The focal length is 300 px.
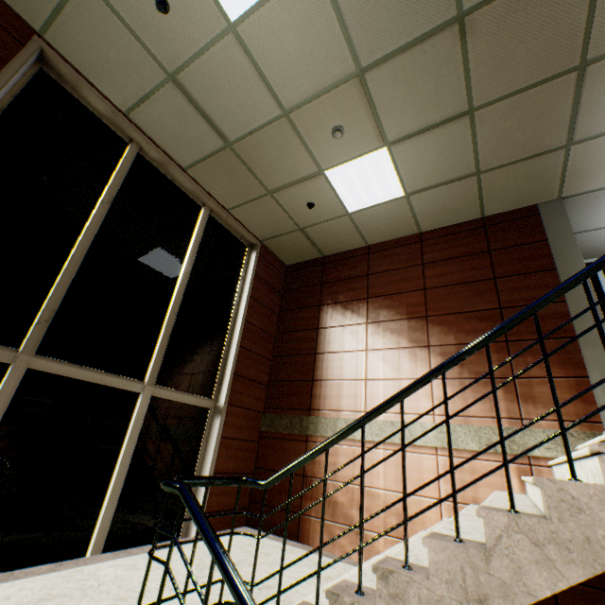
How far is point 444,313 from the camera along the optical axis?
4.74 m

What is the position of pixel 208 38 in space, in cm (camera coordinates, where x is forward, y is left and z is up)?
(324, 101, 283)

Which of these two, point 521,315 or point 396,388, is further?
point 396,388

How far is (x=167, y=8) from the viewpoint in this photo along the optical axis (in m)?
3.04

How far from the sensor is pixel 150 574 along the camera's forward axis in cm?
288

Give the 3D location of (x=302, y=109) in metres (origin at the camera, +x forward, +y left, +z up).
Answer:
(3.80, -0.01, 2.43)

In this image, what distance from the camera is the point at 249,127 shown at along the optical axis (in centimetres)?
409

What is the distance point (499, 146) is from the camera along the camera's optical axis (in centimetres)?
396

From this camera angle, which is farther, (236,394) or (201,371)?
(236,394)

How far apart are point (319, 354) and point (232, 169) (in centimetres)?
347

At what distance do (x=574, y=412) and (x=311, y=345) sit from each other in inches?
149

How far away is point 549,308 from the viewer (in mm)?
4047

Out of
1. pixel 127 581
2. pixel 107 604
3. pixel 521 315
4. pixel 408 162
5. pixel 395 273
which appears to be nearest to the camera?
pixel 521 315

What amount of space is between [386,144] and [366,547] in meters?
5.38

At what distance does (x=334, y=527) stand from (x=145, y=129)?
6.23m

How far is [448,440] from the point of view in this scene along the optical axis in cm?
180

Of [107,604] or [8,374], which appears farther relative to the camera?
[8,374]

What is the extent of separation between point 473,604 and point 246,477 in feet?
5.05

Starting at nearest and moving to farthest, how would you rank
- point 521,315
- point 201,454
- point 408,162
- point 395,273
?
point 521,315
point 408,162
point 201,454
point 395,273

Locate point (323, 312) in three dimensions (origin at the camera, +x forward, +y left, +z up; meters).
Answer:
(5.97, -0.42, -0.20)

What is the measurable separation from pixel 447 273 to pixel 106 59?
215 inches

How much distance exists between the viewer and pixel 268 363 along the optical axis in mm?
6039

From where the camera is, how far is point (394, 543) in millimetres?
3830
